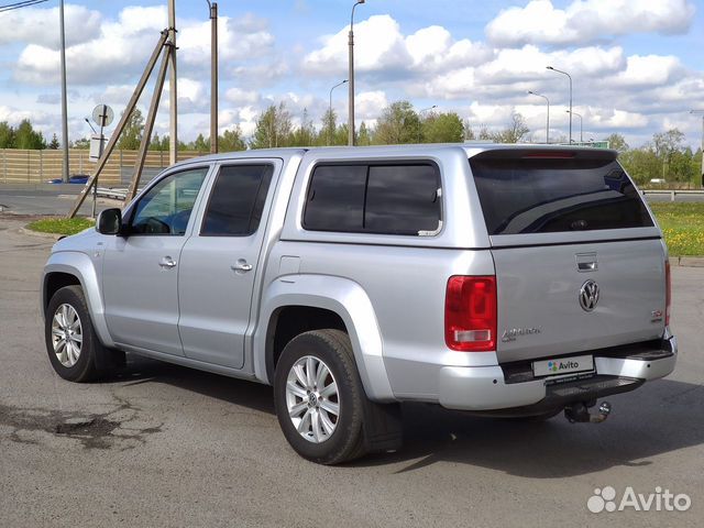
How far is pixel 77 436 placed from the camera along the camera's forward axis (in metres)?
6.09

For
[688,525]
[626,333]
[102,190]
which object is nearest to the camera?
[688,525]

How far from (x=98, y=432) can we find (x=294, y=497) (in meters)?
1.82

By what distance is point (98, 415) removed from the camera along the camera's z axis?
6.59 m

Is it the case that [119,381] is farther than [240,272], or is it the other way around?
[119,381]

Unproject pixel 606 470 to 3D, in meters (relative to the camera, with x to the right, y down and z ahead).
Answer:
(1.45, 1.17, 5.47)

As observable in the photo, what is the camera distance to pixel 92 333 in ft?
24.2

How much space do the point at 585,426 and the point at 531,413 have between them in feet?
5.11

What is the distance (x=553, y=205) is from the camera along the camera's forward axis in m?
5.34

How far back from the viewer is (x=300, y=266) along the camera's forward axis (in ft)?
18.4

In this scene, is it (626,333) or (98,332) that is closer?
(626,333)

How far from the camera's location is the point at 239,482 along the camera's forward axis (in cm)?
517

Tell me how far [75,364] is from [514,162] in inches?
160

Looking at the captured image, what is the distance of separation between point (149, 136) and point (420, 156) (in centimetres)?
1781

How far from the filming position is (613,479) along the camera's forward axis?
5309 mm

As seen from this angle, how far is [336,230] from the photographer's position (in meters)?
5.55

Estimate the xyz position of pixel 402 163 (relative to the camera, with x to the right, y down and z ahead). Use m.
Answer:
(0.28, -0.56, 5.35)

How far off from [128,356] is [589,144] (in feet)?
15.2

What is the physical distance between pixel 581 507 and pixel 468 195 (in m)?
1.68

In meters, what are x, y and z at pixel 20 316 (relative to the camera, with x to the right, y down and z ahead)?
(-3.78, 0.59, 10.95)

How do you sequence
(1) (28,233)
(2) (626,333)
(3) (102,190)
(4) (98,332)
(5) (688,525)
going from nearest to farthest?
(5) (688,525), (2) (626,333), (4) (98,332), (1) (28,233), (3) (102,190)

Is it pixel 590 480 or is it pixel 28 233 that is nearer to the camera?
pixel 590 480

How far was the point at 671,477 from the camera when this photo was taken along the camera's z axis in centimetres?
534
